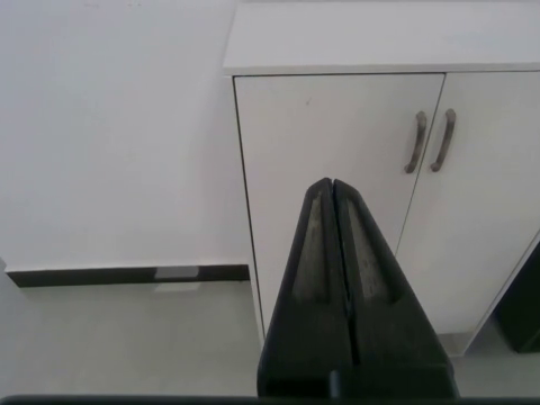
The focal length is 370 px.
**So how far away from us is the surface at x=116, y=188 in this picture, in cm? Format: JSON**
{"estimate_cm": 88.8}

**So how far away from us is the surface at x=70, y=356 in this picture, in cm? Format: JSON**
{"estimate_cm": 96.5}

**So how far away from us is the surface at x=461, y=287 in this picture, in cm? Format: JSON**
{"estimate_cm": 76.9}

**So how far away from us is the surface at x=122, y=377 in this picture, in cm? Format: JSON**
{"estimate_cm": 92.5}

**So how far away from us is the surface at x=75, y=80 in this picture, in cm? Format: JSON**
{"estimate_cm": 71.7}

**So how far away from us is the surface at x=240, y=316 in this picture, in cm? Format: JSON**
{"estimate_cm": 103.0}

